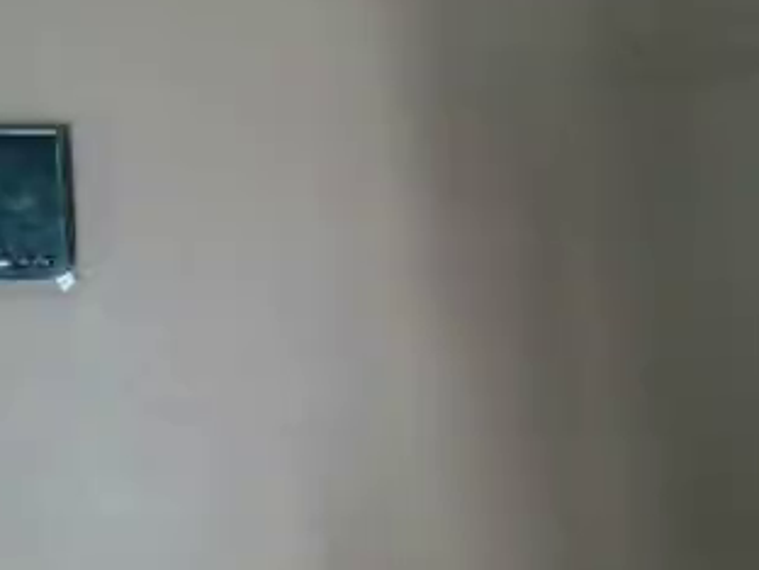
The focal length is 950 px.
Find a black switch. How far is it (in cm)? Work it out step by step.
Position in the image: (3, 196)
Endpoints: (1, 125), (1, 281)
Size in the image = 281 - 125 = 156 px
Real size ≈ 8.6 cm
Distance = focal length * real size / size in the image = 950 * 8.6 / 156 = 52.4 cm
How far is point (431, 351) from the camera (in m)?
0.558
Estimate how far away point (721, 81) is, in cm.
54.2
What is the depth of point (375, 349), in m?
0.556
